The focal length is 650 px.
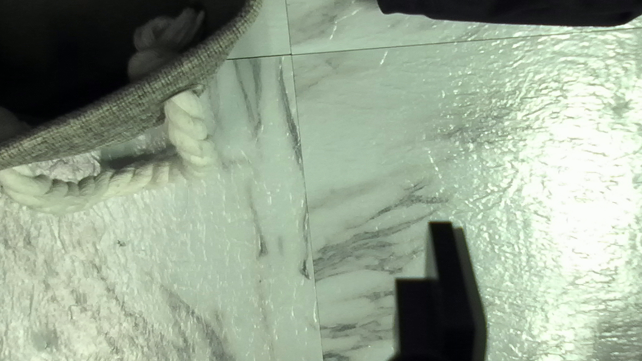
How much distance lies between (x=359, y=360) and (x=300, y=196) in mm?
115

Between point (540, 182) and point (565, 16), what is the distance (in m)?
0.099

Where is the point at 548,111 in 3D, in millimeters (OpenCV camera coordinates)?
(137, -41, 390)

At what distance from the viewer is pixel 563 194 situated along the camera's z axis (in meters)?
0.401

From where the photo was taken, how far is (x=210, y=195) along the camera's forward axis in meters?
0.386

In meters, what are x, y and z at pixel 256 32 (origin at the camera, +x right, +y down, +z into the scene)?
(-0.034, -0.080, 0.371)

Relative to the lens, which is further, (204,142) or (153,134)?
(153,134)

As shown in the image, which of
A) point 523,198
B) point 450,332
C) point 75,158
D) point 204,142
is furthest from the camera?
point 523,198

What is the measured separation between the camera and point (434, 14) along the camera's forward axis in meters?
0.356

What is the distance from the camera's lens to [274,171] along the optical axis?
38.6cm

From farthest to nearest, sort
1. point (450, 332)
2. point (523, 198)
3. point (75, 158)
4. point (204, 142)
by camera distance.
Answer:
point (523, 198)
point (75, 158)
point (204, 142)
point (450, 332)

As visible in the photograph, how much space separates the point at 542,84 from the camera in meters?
0.387

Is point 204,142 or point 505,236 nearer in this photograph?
point 204,142

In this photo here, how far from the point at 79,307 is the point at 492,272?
0.253 metres

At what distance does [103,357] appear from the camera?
401 millimetres

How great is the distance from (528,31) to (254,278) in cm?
21.6

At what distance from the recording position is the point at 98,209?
0.384m

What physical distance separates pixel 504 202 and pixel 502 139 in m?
0.039

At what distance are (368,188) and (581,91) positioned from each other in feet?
0.460

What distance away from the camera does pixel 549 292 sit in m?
0.414

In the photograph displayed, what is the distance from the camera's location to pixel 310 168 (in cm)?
38.7

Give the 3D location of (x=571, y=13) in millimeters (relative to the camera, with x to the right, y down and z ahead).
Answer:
(135, -90, 354)

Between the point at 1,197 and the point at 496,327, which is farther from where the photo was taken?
the point at 496,327
